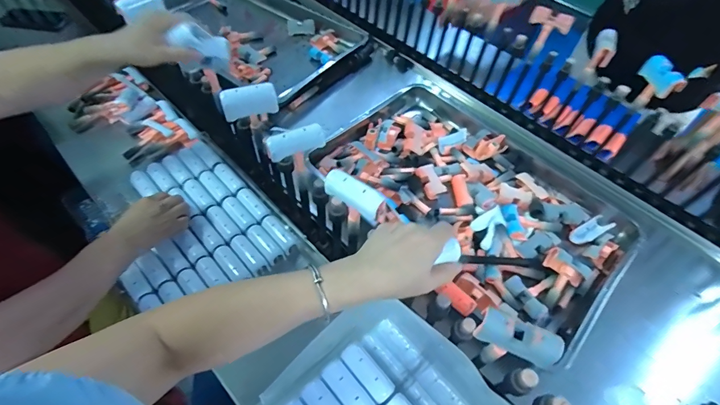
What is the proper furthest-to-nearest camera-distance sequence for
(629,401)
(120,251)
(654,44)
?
(654,44) → (120,251) → (629,401)

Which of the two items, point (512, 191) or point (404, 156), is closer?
point (512, 191)

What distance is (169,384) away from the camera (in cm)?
32.9

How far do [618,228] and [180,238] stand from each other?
2.692 ft

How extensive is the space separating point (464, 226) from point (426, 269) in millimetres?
373

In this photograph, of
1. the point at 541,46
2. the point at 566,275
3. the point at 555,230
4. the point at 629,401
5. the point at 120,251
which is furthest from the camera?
the point at 541,46

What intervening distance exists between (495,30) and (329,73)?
40.3 cm

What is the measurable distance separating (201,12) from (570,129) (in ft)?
3.61

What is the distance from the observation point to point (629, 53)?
1.00 m

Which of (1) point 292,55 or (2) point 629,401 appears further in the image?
(1) point 292,55

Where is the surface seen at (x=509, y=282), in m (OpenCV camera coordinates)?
(0.263, 0.142, 0.648)

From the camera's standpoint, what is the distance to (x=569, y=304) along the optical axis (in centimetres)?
64.4

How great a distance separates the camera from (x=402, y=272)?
35.0 cm

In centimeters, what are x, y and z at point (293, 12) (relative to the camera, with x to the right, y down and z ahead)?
(-26.0, -74.0, 143.2)

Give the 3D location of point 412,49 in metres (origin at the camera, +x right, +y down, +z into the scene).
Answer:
(0.146, -0.430, 1.033)

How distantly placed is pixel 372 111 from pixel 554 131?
446 mm

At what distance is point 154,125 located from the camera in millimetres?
791

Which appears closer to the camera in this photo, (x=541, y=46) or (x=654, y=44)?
(x=541, y=46)

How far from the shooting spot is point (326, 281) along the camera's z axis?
1.143 ft

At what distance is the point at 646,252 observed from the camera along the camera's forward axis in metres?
0.85

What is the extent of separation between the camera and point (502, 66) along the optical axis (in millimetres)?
885

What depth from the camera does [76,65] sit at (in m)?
0.52

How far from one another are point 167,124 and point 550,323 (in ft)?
2.77
